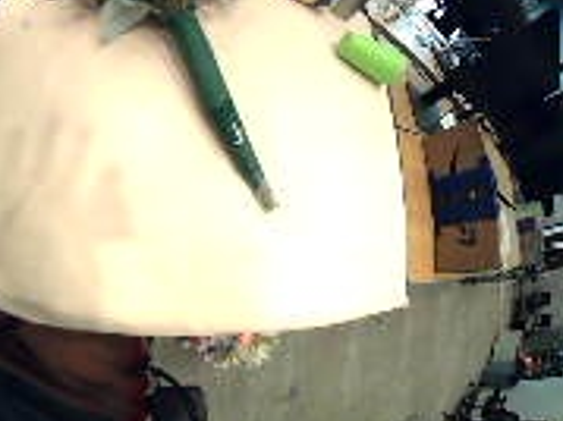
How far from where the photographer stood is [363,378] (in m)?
1.469

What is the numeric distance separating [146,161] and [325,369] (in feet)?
4.902

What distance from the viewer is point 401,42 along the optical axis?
0.748 meters

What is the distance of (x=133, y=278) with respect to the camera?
20.6cm

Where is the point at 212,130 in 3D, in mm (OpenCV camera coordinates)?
(-80, -94, 267)

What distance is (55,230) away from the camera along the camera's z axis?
16.8 centimetres

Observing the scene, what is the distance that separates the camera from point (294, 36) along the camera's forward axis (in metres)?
0.377

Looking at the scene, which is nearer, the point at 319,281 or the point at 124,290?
the point at 124,290

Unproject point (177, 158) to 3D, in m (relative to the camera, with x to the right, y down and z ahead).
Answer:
(-0.112, -0.055, 0.242)

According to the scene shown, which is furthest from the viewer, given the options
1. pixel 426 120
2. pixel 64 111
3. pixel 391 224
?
pixel 426 120

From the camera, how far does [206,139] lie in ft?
0.860

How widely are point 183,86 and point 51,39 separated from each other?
192 mm

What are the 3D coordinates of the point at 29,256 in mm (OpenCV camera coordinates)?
(-229, 53, 151)

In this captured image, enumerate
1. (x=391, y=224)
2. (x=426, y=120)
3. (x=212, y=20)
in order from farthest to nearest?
(x=426, y=120) > (x=391, y=224) > (x=212, y=20)

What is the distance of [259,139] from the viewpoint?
0.994 feet

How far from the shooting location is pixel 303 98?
357mm

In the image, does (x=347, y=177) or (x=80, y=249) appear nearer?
(x=80, y=249)

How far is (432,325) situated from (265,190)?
2.421m

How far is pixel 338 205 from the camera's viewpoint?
364 mm

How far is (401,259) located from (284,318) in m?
0.257

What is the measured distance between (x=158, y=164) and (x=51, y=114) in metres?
0.134

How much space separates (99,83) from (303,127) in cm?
28.1
